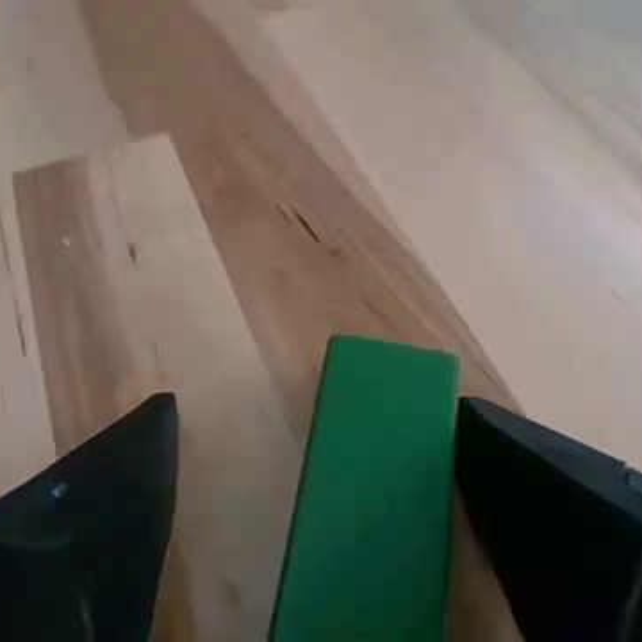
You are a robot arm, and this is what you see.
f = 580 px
how far to the green block seen at (362, 591) from the fingertips About 0.035 meters straight-line.
